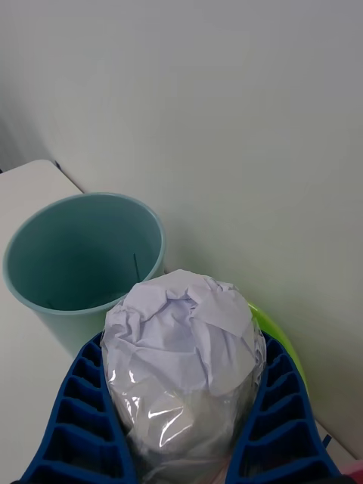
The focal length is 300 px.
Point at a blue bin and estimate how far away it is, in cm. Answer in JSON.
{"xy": [82, 261], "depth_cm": 44.0}
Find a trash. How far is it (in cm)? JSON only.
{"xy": [182, 355], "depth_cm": 9.3}
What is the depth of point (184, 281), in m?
0.115
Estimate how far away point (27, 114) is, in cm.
80.6
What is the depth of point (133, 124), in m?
0.410
